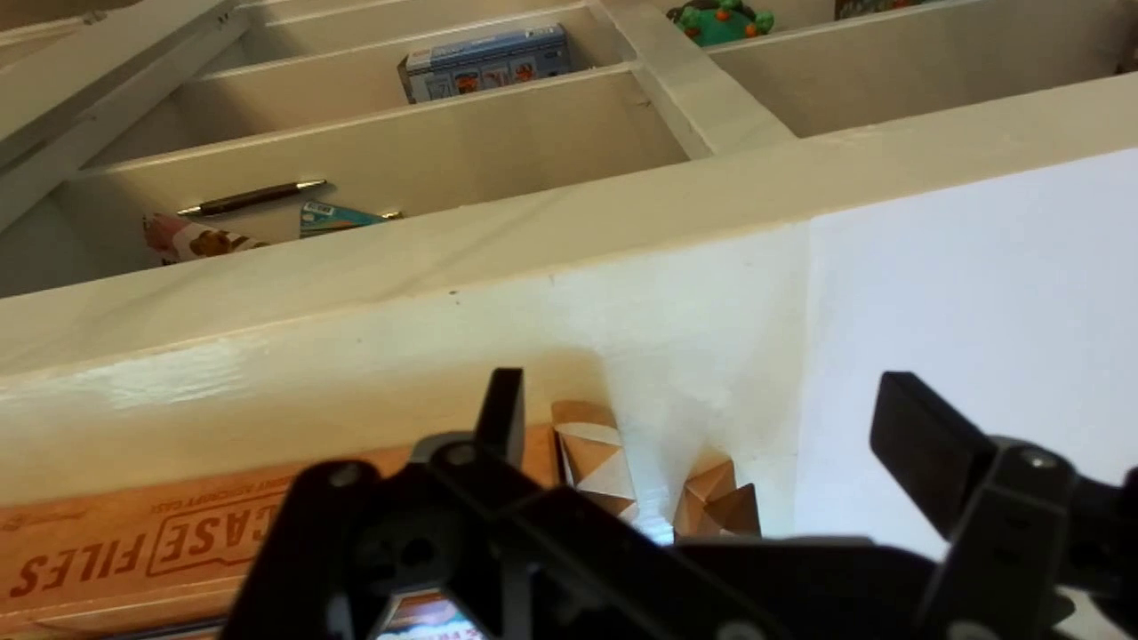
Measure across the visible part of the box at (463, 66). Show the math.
True span: about 19.5 cm
Edge pixels: (401, 79), (566, 46)
Span in the image = sqrt((566 - 401)^2 + (79 - 46)^2) = 168 px
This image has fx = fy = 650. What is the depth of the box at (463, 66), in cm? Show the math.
Distance = focal length * true span / span in the image = 650 * 19.5 / 168 = 75.4 cm
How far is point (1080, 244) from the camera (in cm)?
24.9
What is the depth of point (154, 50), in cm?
71.8
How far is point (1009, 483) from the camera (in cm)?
10.6
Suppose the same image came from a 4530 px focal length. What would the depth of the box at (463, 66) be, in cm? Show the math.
Distance = focal length * true span / span in the image = 4530 * 19.5 / 168 = 525.8 cm
